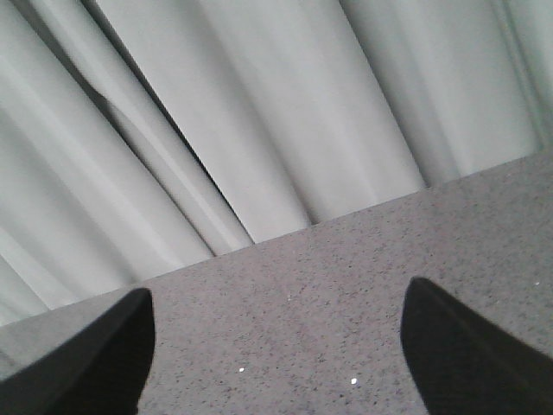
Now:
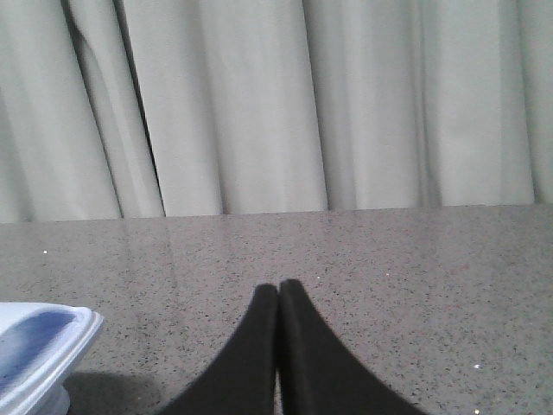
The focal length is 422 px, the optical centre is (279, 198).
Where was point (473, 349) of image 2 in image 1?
out of view
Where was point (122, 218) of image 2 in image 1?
[214, 257]
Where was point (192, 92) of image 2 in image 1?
[234, 115]
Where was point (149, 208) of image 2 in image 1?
[236, 240]
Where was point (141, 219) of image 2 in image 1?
[232, 253]
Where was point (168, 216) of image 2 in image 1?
[257, 243]
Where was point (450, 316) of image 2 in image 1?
out of view
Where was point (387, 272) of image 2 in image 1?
[537, 278]
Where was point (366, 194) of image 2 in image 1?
[468, 156]
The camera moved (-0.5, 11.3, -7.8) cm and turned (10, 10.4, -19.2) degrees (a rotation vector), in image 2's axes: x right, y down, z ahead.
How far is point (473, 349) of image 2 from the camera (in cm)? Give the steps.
In image 1: out of view, so can't triangulate
Depth ≈ 32.9 cm
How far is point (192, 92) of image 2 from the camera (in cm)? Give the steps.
In image 1: (234, 115)
Lens distortion: small
Without the rotation = (234, 115) rotated by (-10, -10.4, 19.2) degrees = (176, 164)
Shift in y = 164 - 92 = 72 px
Pixels from centre = 164 - 198 = -34 px
Depth = (focal length × move down - pixels from centre × move ahead) / shift = (422 × 11.3 - (-34) × (-7.8)) / 72 = (4768.6 - 265.2) / 72 = 4503.4 / 72 = 62.5 cm
